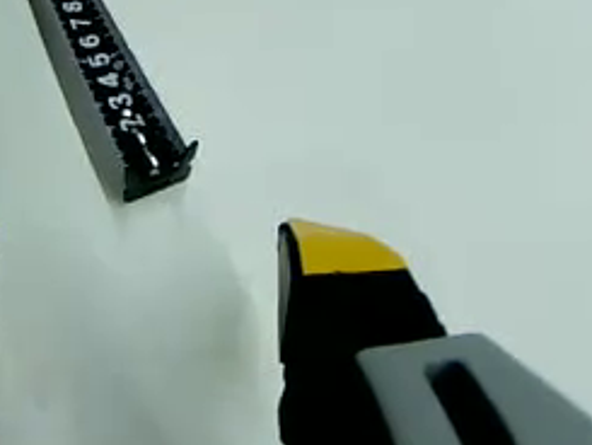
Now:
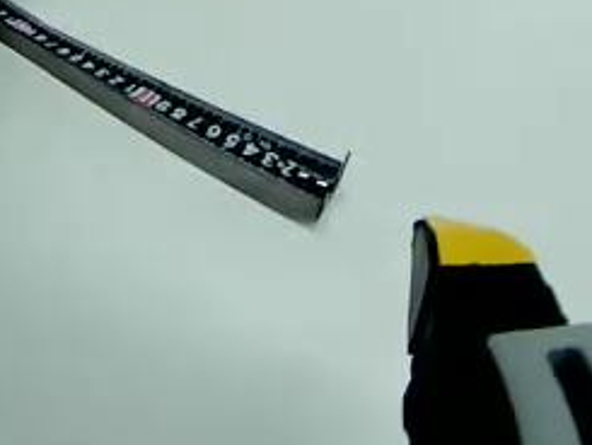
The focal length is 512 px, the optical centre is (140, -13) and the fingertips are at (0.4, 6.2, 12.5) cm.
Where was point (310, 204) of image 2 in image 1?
[121, 181]
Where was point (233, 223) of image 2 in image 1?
[44, 149]
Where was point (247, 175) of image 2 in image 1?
[85, 107]
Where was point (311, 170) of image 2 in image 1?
[153, 139]
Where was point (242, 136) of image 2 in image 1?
[113, 62]
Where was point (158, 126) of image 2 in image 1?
[45, 10]
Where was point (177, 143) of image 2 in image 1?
[51, 36]
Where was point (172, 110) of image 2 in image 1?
[70, 0]
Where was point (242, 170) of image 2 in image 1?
[84, 99]
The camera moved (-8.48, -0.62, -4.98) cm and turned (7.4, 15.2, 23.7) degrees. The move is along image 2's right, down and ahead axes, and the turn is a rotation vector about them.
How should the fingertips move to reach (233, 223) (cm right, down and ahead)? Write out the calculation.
Same point in image 1: (44, 149)
Lens distortion: noticeable, but triangulation still works here
Corrected for the turn = (44, 149) rotated by (-7.4, -15.2, -23.7) degrees = (-12, 298)
Disparity in x = -12 - 233 = -245 px
Pixels from centre = -12 - 140 = -152 px
Depth = (focal length * move right - pixels from centre * move ahead) / disparity = (512 * (-8.48) - (-152) * (-4.98)) / (-245) = (-4341.76 - 756.96) / (-245) = -5098.72 / (-245) = 20.8 cm
Right of the camera ~ 4.1 cm
Down from the camera ~ 10.5 cm
From the fingertips = (right, down, depth) - fingertips = (4.1, 10.5, 20.8) - (0.4, 6.2, 12.5) = (3.7, 4.3, 8.3) cm
Is that point where the fingertips would close? no
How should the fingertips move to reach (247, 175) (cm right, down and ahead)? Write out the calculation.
Same point in image 1: (85, 107)
Lens distortion: noticeable, but triangulation still works here
Corrected for the turn = (85, 107) rotated by (-7.4, -15.2, -23.7) degrees = (13, 229)
Disparity in x = 13 - 247 = -234 px
Pixels from centre = 13 - 140 = -127 px
Depth = (focal length * move right - pixels from centre * move ahead) / disparity = (512 * (-8.48) - (-127) * (-4.98)) / (-234) = (-4341.76 - 632.46) / (-234) = -4974.22 / (-234) = 21.3 cm
Right of the camera ~ 4.7 cm
Down from the camera ~ 8.3 cm
From the fingertips = (right, down, depth) - fingertips = (4.7, 8.3, 21.3) - (0.4, 6.2, 12.5) = (4.3, 2.1, 8.8) cm
Is that point where the fingertips would close? no
